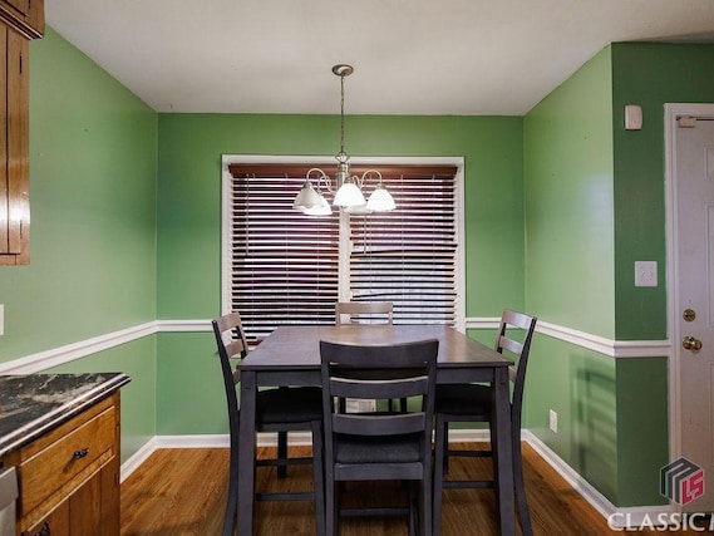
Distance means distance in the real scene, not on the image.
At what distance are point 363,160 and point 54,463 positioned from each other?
258cm

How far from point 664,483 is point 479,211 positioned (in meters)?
1.97

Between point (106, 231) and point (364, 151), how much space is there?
5.92ft

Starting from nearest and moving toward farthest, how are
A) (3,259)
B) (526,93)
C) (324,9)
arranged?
1. (3,259)
2. (324,9)
3. (526,93)

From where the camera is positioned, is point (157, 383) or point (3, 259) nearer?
point (3, 259)

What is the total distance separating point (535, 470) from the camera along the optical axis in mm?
2652

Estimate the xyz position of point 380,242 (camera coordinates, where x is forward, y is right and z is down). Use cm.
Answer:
(317, 18, -19)

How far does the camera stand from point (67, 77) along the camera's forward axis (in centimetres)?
213

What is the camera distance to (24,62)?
4.49 feet

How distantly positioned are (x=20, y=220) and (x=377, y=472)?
153cm

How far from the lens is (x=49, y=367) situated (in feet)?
6.50

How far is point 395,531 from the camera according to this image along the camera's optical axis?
2.01 metres

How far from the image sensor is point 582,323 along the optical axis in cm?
240

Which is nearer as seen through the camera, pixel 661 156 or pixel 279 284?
pixel 661 156

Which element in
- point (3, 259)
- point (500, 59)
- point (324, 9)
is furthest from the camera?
point (500, 59)

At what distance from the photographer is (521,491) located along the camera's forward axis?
1.94 metres

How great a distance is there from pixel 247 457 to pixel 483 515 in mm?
1299

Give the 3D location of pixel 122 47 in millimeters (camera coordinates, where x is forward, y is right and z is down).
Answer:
(2209, -1243, -1170)

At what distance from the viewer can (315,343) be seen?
2172 millimetres

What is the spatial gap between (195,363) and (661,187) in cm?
311

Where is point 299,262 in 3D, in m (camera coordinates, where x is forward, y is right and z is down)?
(3.15, -0.44, -0.04)

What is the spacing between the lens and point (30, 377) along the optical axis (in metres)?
1.37
